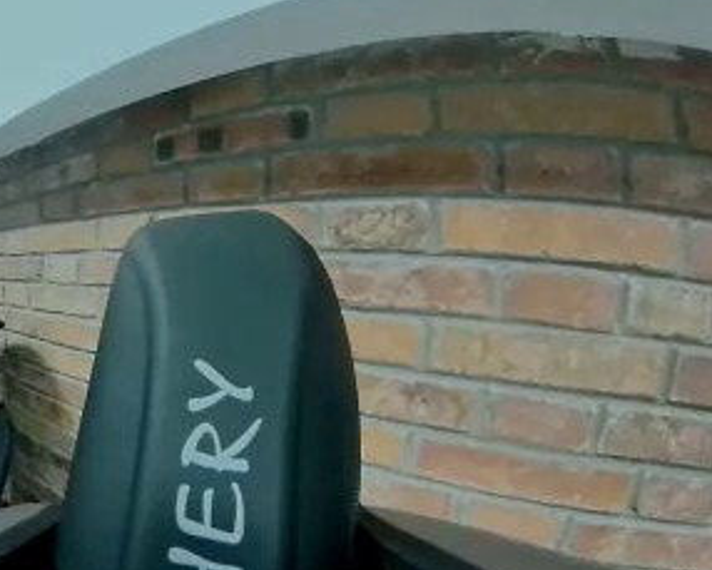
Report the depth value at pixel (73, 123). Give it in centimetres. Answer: 43.7 centimetres
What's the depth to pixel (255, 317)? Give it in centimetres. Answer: 8.4 centimetres
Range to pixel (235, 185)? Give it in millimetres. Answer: 442 millimetres
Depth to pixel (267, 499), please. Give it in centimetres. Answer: 6.1 centimetres
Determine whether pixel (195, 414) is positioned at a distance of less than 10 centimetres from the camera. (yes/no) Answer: Yes
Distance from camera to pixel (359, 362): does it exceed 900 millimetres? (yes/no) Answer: No
